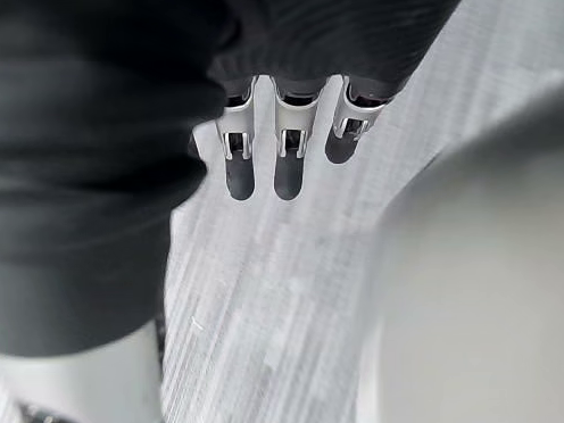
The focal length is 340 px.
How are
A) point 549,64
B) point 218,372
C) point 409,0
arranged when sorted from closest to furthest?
point 409,0
point 549,64
point 218,372

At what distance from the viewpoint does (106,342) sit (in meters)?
0.051

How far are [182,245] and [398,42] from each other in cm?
73.2

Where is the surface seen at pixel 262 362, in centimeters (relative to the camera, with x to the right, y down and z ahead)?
(-3.6, 27.1, 61.8)

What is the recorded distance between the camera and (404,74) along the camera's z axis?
0.355 ft

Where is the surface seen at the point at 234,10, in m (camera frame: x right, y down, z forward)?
(-0.008, -0.033, 0.055)

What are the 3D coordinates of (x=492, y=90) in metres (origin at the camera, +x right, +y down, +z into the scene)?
(0.309, -0.178, 0.507)

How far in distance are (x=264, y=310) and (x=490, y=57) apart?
0.552 m

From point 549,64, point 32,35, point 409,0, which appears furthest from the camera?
point 549,64

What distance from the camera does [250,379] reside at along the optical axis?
623 mm

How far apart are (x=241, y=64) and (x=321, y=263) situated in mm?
531

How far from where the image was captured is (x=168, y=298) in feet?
2.471

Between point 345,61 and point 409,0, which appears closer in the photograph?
point 409,0

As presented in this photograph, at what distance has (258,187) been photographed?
2.238 ft

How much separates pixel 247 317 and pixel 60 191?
0.639m

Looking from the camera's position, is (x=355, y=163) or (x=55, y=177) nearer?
(x=55, y=177)

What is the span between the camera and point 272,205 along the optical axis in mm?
660

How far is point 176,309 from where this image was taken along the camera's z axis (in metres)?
0.735

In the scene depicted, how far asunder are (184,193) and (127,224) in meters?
0.013

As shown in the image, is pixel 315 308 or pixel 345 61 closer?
pixel 345 61

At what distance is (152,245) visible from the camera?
57 mm

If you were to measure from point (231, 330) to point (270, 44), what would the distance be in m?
0.648

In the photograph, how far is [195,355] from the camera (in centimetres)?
69.1
